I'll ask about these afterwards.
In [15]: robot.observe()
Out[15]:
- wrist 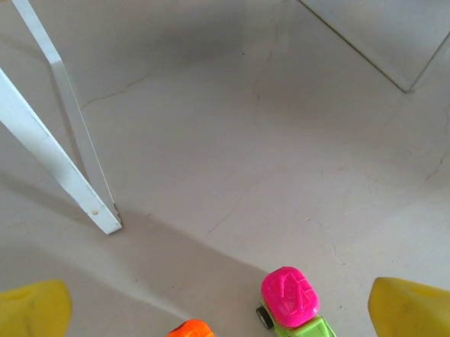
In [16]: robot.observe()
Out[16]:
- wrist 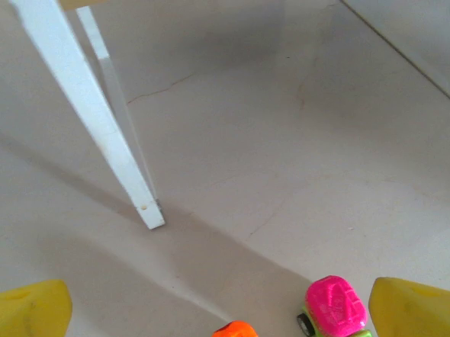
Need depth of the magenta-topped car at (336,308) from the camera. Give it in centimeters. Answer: Depth: 15.0 centimetres.
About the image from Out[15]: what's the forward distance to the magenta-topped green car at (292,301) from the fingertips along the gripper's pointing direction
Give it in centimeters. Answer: Approx. 4.2 centimetres.
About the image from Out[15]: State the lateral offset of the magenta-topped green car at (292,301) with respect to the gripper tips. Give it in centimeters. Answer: It's 3.8 centimetres right.
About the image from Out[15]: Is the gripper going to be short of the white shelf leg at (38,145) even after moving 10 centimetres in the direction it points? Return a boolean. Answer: false
